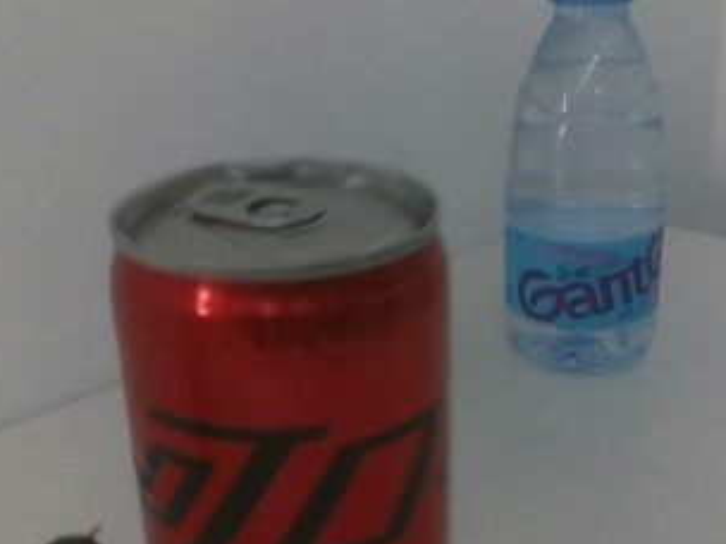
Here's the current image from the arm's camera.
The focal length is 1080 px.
depth at the can seen at column 285, row 476: 7.0 inches
the point at column 543, row 213 z-depth: 16.4 inches
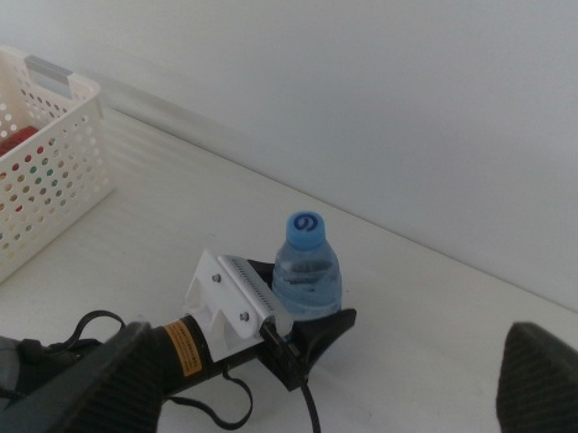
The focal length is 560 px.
depth at the perforated basket seen at column 53, row 178: 24.2 inches
the point at column 163, row 184 z-depth: 28.1 inches
